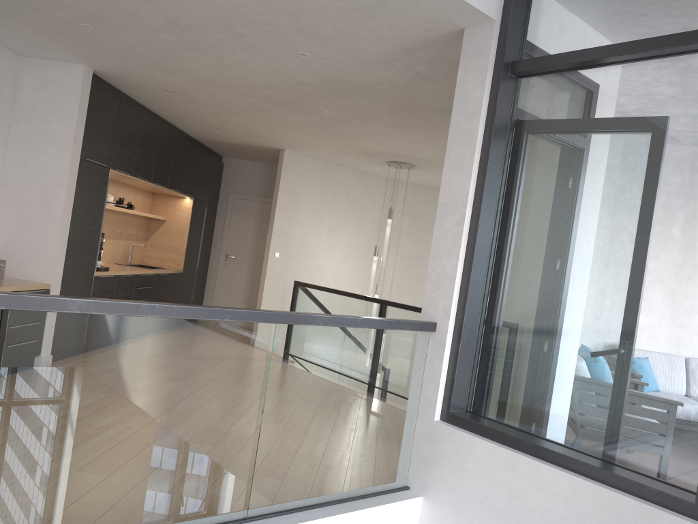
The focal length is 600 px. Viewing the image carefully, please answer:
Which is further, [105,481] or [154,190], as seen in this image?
[154,190]

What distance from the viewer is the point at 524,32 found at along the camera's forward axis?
3.19m

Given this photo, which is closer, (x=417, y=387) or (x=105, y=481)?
(x=105, y=481)

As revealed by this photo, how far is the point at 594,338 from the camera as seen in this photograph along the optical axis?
8.97 ft

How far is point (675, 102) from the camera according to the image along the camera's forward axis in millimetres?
2579

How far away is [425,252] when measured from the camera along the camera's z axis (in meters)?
9.66

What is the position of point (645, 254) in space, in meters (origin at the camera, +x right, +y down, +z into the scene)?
(1.28, -0.03, 2.60)

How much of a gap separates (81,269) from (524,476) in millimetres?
4636

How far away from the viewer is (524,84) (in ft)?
10.4

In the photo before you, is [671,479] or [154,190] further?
[154,190]

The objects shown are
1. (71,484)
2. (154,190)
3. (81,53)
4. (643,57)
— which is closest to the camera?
(71,484)

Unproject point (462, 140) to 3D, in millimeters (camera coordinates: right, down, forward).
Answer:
(603, -642, 3209)

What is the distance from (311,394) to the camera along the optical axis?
8.91 feet

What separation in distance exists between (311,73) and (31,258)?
2982 mm

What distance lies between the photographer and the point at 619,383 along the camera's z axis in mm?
2625

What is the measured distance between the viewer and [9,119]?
5334 millimetres

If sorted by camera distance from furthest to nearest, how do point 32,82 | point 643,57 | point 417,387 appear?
point 32,82 → point 417,387 → point 643,57

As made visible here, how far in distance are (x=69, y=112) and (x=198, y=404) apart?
156 inches

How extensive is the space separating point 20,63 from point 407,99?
3.44 meters

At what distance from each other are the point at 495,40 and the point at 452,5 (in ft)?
0.97

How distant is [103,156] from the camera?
588 cm

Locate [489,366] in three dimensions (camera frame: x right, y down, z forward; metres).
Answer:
(0.73, 0.54, 3.13)

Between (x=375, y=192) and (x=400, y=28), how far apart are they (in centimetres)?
595
